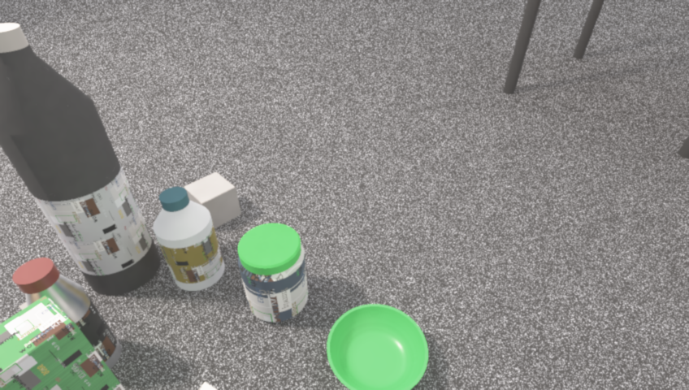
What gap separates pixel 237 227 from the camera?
0.591 meters

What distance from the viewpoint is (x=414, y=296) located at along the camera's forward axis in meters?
0.492

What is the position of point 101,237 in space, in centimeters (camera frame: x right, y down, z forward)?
(-27.2, 4.8, 43.7)

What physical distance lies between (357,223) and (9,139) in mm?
417

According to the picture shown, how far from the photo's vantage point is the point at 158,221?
450 millimetres

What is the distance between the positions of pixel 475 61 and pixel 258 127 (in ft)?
2.275

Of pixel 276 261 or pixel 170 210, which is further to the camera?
pixel 170 210

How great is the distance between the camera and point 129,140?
2.582ft

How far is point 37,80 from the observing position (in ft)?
1.143

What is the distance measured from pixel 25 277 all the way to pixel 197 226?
0.160m

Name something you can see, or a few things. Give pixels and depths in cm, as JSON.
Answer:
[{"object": "bowl", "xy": [377, 348], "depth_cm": 43.3}, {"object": "jar", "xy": [273, 271], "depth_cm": 40.7}, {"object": "bottle", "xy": [71, 170], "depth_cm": 38.3}]

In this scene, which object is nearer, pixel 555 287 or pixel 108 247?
pixel 108 247

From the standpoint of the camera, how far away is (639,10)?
1.605 metres

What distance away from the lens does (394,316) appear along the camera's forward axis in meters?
0.443

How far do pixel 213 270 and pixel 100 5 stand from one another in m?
1.698

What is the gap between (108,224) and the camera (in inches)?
17.11

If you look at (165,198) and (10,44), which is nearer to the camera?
(10,44)

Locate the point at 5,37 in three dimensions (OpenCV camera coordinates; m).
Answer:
(-0.285, -0.132, 0.327)
